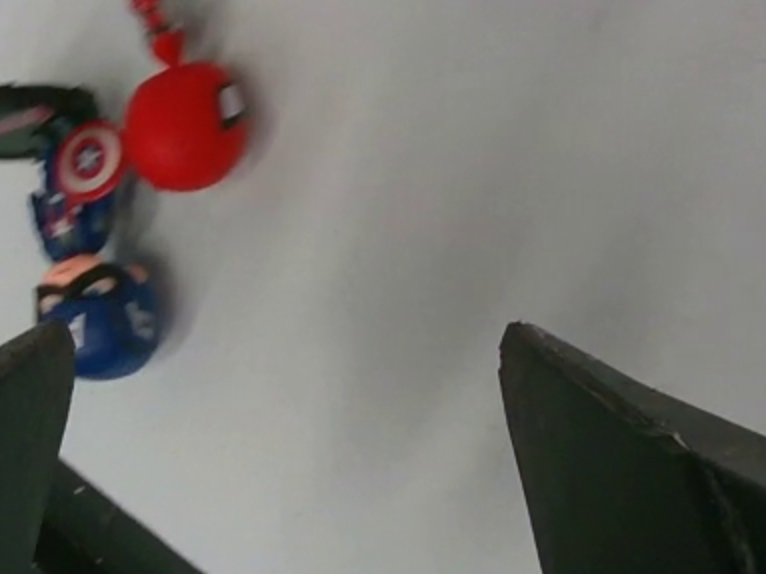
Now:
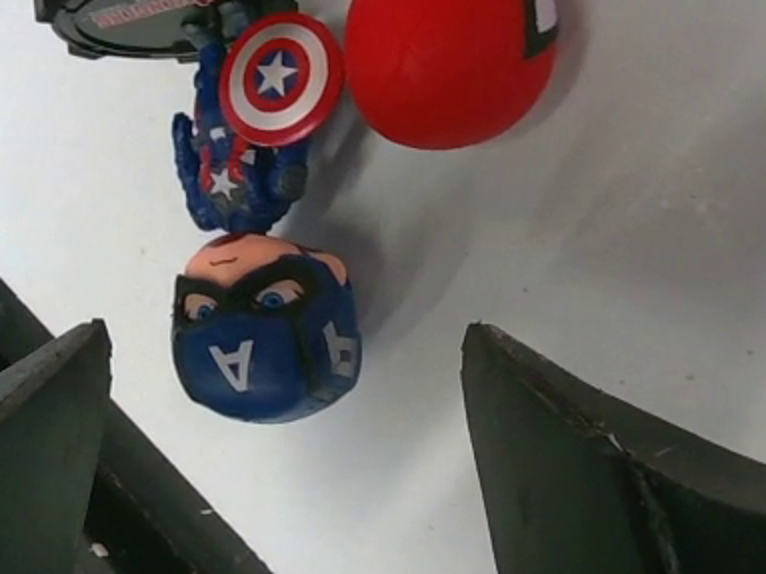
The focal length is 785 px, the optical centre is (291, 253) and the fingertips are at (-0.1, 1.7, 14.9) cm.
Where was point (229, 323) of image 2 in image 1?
[68, 305]
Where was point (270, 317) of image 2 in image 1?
[94, 300]
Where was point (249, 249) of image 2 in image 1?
[79, 262]
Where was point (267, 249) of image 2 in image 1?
[90, 261]
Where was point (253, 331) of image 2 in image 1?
[84, 307]
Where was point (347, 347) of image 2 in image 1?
[146, 318]
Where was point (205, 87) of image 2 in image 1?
[47, 172]
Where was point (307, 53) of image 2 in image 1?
[105, 143]
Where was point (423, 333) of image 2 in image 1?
[204, 314]
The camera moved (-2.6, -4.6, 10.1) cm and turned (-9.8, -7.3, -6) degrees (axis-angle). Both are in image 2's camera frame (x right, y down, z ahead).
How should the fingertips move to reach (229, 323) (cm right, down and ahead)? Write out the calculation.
In image 1: (68, 305)
Lens distortion: small
Corrected for the turn = (68, 305) rotated by (9.8, 7.3, 6) degrees = (175, 153)
Parallax in y = 153 - 323 = -170 px
Pixels from centre = 153 - 253 = -100 px
Depth = (focal length * move down - pixels from centre * move ahead) / parallax = (785 * (-4.6) - (-100) * 10.1) / (-170) = (-3611 - (-1010)) / (-170) = -2601 / (-170) = 15.3 cm
Right of the camera = (x - centre x) * depth / focal length = (229 - 291) * 15.3 / 785 = -1.2 cm
Down from the camera = (y - centre y) * depth / focal length = (323 - 253) * 15.3 / 785 = 1.4 cm
From the fingertips = (right, down, depth) - fingertips = (-1.2, 1.4, 15.3) - (-0.1, 1.7, 14.9) = (-1.1, -0.3, 0.4) cm
Is that point where the fingertips would close? yes
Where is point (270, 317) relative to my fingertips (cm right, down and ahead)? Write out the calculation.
In image 1: (94, 300)
Lens distortion: small
Corrected for the turn = (94, 300) rotated by (9.8, 7.3, 6) degrees = (200, 150)
Parallax in y = 150 - 317 = -167 px
Pixels from centre = 150 - 253 = -103 px
Depth = (focal length * move down - pixels from centre * move ahead) / parallax = (785 * (-4.6) - (-103) * 10.1) / (-167) = (-3611 - (-1040.3)) / (-167) = -2570.7 / (-167) = 15.4 cm
Right of the camera = (x - centre x) * depth / focal length = (270 - 291) * 15.4 / 785 = -0.4 cm
Down from the camera = (y - centre y) * depth / focal length = (317 - 253) * 15.4 / 785 = 1.3 cm
From the fingertips = (right, down, depth) - fingertips = (-0.4, 1.3, 15.4) - (-0.1, 1.7, 14.9) = (-0.3, -0.4, 0.5) cm
Is that point where the fingertips would close? maybe
